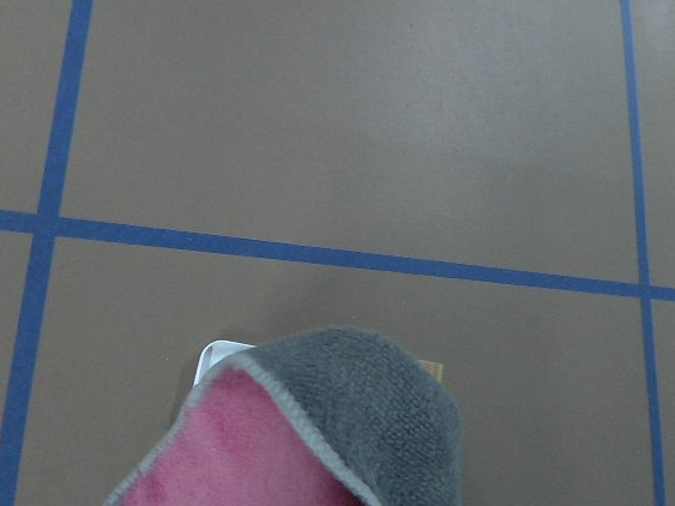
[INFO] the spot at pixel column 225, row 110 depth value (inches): 12.6
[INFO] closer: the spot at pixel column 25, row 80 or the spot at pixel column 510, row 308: spot at pixel column 25, row 80
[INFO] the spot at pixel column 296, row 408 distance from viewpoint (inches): 6.9
